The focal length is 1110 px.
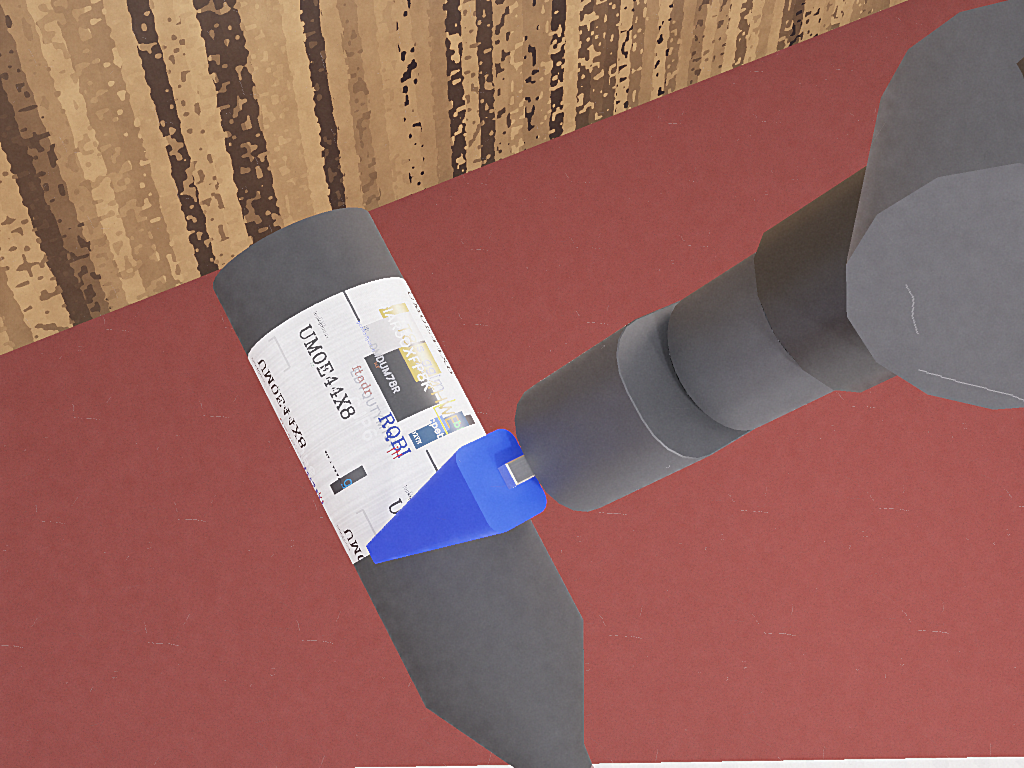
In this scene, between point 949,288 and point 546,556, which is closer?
point 949,288

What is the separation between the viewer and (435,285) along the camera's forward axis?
2.297 m

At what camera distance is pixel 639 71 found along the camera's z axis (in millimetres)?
2697

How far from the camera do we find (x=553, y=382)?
1.335ft

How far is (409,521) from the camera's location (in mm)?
459

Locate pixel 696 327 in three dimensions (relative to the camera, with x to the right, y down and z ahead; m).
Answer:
(0.063, -0.019, 0.378)

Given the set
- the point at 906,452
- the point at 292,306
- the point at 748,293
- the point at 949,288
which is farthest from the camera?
the point at 906,452

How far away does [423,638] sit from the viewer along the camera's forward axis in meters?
0.513

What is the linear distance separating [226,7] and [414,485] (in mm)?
1714

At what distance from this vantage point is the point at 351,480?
518 millimetres

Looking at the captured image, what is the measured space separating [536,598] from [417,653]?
2.41 inches

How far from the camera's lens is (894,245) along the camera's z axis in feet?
0.947

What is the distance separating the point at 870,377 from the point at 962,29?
0.106 meters

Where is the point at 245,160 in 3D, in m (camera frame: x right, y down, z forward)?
(-0.531, -0.445, 2.212)

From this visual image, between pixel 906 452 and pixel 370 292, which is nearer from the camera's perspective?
pixel 370 292

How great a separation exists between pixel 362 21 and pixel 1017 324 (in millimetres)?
2048

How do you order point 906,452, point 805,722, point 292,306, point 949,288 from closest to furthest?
point 949,288 < point 292,306 < point 805,722 < point 906,452

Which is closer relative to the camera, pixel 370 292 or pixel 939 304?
pixel 939 304

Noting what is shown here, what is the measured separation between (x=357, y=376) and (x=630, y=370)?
0.592 feet

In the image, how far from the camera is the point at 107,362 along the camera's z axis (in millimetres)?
2146

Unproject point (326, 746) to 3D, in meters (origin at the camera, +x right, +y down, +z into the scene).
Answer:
(-0.266, 0.520, 1.594)

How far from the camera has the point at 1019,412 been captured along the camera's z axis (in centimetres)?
203.6

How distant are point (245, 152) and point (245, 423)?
1.833 ft
